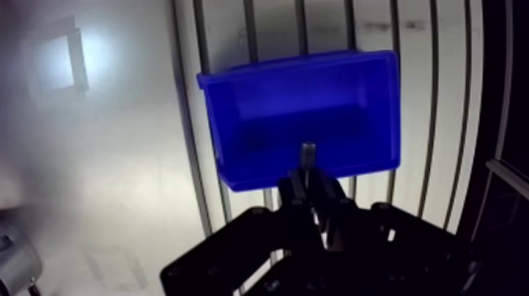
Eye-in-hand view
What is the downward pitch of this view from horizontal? 69 degrees.
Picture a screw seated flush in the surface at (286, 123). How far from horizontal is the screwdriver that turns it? 88 degrees.
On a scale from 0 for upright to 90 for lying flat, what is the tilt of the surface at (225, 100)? 35 degrees.
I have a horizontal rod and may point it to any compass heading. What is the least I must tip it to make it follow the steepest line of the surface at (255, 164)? 83 degrees.
